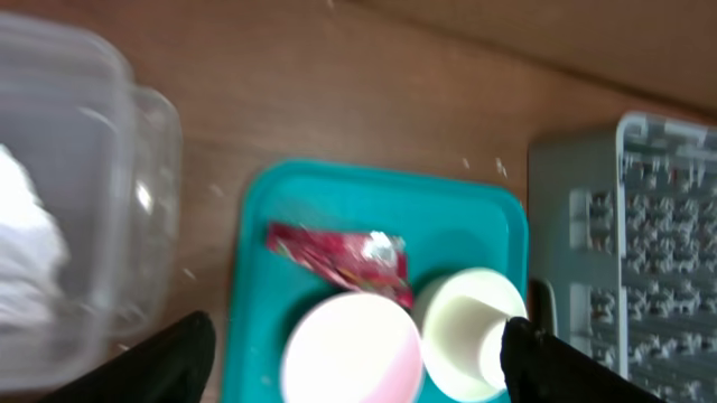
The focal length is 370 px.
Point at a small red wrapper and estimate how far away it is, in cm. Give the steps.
Pixel: (360, 261)
Endpoints: (268, 231), (407, 273)
Span in pixels = sqrt((407 - 268)^2 + (273 - 231)^2) = 145 px
Actual span: about 13.2 cm
Distance from the camera = focal length * actual span / span in pixels = 370 * 13.2 / 145 = 33.7 cm
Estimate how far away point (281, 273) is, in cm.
32.2
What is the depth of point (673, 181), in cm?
46.5
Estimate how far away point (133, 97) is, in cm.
28.5
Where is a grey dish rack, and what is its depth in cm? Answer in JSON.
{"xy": [648, 279], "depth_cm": 46.7}
